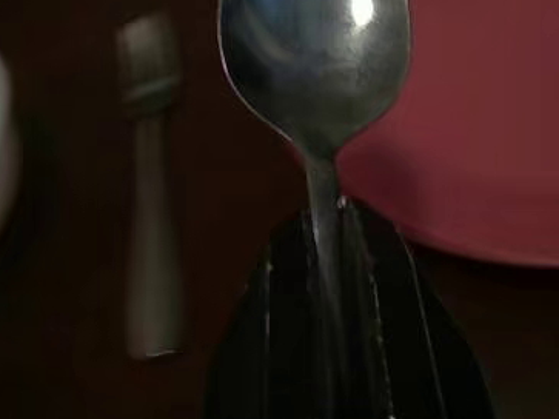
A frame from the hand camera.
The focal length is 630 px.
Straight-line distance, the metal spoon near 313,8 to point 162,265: 14 cm.
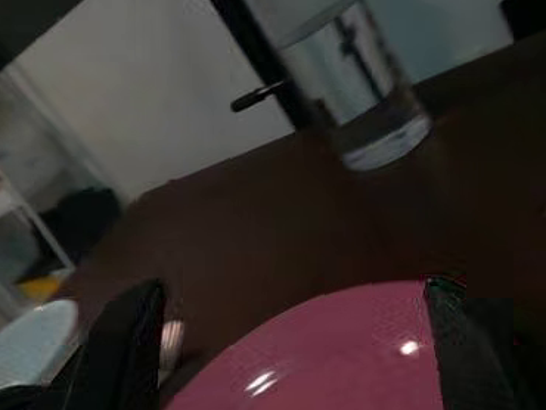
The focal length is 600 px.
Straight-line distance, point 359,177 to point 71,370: 40 cm.
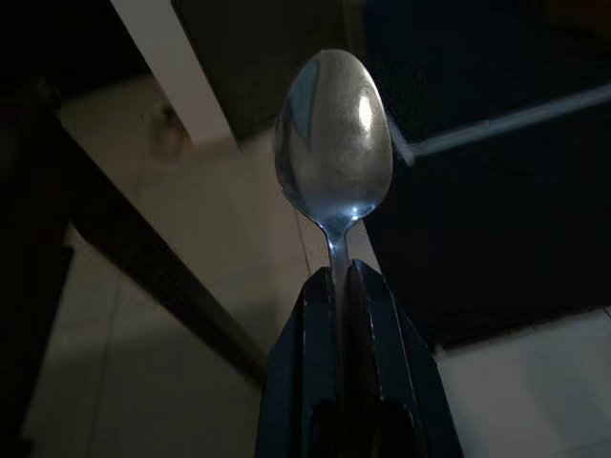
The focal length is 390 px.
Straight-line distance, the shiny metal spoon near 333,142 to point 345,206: 2 cm.
